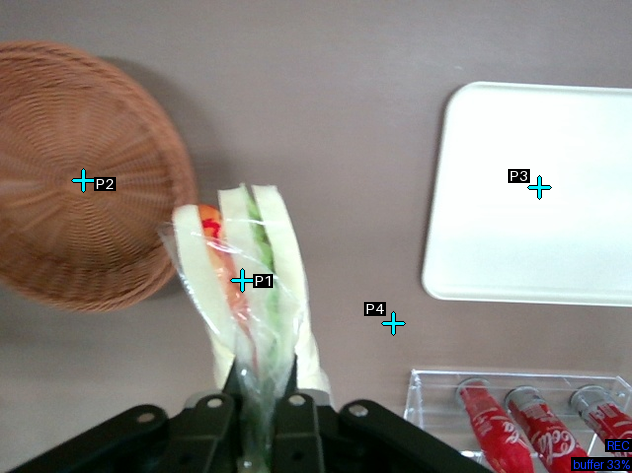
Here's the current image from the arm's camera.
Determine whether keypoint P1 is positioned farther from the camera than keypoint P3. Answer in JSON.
{"value": false}
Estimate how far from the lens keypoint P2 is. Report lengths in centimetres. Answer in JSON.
{"value_cm": 44.6}
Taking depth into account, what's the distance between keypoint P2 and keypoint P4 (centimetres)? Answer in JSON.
{"value_cm": 42.8}
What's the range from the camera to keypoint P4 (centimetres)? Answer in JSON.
{"value_cm": 52.4}
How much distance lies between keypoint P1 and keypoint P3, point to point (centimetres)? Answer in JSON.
{"value_cm": 43.8}
